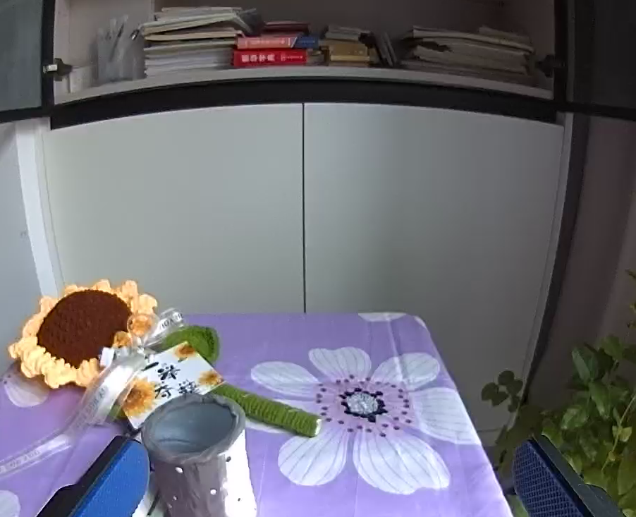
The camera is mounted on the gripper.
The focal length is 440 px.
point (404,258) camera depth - 83 cm
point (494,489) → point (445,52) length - 82 cm
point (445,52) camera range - 82 cm
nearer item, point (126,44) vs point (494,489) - point (494,489)
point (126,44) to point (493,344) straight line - 100 cm
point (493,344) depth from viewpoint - 91 cm
